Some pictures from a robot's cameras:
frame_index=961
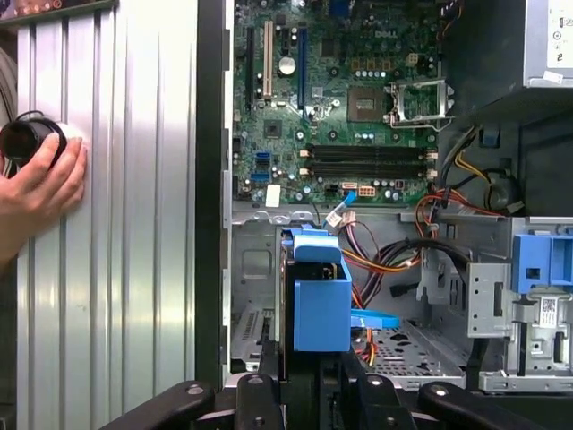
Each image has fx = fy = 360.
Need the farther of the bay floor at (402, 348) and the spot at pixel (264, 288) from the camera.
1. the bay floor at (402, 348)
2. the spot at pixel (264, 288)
2. the spot at pixel (264, 288)

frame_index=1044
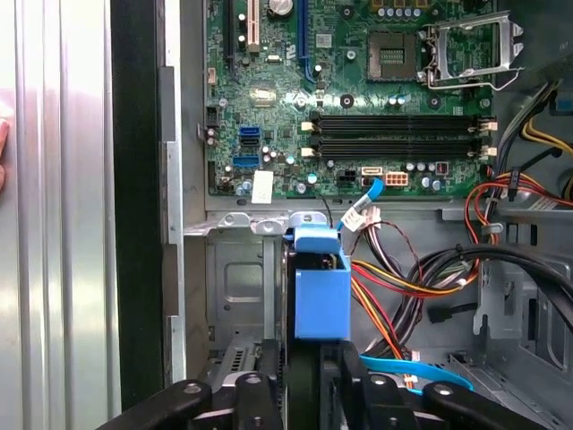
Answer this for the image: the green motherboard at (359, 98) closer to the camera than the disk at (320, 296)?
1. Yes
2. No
2. No

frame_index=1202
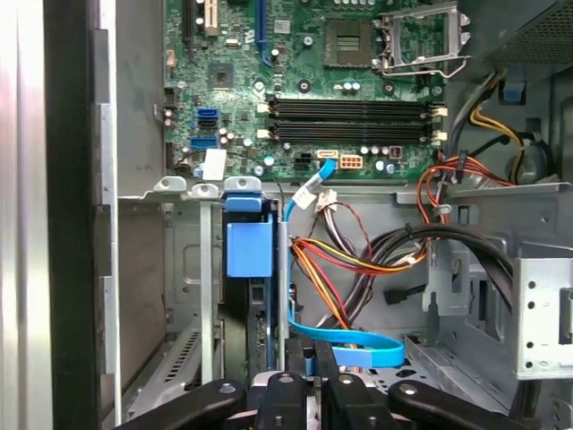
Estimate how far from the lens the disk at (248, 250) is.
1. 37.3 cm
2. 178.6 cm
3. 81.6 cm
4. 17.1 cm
4. 17.1 cm

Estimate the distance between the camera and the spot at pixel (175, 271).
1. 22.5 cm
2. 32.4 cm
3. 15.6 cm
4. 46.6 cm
2. 32.4 cm

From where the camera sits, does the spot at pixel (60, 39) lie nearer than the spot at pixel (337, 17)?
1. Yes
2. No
1. Yes

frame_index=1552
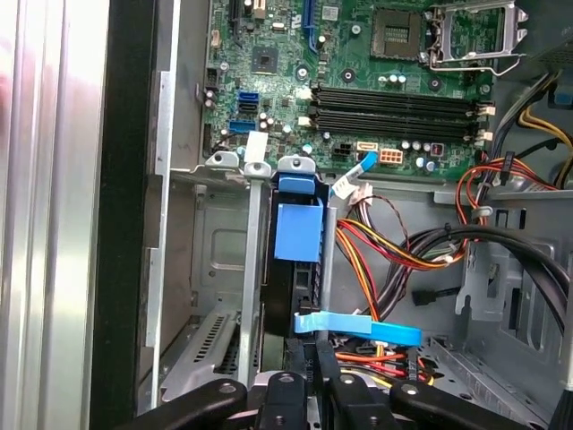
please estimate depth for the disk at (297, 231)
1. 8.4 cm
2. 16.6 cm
2. 16.6 cm

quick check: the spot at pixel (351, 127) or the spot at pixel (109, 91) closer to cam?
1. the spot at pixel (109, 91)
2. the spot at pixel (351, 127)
1. the spot at pixel (109, 91)

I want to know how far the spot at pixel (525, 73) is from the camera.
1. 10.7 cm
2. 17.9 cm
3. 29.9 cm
3. 29.9 cm

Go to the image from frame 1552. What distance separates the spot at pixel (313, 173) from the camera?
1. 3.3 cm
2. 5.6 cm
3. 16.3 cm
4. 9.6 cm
3. 16.3 cm

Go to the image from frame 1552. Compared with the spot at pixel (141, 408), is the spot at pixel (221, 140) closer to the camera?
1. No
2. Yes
1. No

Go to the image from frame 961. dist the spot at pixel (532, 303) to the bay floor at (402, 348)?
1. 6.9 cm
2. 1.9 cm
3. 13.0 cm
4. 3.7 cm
3. 13.0 cm

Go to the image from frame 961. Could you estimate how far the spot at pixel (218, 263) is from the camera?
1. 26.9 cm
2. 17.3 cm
1. 26.9 cm

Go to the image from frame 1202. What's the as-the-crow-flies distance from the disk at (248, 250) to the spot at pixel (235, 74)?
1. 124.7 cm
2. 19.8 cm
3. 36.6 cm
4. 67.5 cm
2. 19.8 cm

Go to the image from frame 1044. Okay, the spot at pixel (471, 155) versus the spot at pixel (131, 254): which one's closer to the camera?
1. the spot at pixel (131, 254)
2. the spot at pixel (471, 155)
1. the spot at pixel (131, 254)

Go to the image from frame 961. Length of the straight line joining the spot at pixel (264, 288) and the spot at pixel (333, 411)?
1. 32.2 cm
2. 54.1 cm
1. 32.2 cm

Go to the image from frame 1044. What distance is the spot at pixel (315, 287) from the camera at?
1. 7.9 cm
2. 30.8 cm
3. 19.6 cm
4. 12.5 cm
4. 12.5 cm

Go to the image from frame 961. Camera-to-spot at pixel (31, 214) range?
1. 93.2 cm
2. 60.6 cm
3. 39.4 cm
3. 39.4 cm

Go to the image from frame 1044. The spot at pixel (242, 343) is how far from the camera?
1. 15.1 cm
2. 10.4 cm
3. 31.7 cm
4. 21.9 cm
3. 31.7 cm

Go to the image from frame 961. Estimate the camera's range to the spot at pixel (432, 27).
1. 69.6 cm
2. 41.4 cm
2. 41.4 cm

